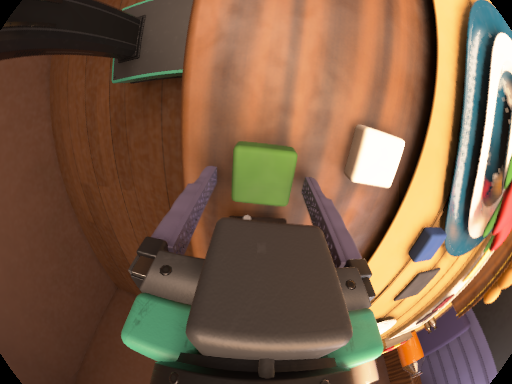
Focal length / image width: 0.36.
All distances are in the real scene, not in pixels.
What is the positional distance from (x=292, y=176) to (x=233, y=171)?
5.1 cm

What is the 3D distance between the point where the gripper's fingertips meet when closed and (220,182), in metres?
0.045

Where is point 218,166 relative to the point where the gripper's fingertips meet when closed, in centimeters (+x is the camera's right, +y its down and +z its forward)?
(-4.2, -1.4, 1.0)

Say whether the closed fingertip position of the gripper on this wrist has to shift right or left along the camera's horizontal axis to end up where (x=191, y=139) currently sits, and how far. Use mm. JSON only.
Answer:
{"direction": "left", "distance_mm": 67}

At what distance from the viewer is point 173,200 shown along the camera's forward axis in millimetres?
1107

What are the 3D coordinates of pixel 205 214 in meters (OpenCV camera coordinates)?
(-0.059, 0.026, 0.207)

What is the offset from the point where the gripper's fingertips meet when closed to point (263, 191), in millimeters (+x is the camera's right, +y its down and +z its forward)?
(3, 11, -6)

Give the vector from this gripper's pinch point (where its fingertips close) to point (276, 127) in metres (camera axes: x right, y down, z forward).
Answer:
(0.014, -0.047, -0.010)

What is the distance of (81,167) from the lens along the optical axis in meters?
1.003

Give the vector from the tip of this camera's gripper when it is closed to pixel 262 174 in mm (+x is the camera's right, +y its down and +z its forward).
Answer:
(1, -3, -13)

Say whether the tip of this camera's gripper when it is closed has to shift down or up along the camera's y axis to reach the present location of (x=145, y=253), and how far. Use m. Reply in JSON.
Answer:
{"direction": "down", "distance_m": 0.039}

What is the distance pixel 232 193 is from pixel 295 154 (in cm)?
6.6

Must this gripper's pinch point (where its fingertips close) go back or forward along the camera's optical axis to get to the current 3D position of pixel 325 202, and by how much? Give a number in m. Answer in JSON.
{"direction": "back", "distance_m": 0.042}

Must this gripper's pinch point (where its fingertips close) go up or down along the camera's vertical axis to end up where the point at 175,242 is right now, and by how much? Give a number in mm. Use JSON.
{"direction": "down", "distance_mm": 36}

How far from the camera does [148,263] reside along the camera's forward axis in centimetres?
6.3

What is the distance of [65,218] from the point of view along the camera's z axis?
1.116 meters

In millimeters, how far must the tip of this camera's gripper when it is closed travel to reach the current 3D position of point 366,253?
209

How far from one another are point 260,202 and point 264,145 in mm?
52

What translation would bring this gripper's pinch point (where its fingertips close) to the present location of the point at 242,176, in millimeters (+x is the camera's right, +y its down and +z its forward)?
(-16, -2, -12)

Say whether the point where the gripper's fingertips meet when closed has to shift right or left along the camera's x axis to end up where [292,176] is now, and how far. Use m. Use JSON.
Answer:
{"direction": "right", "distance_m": 0.028}
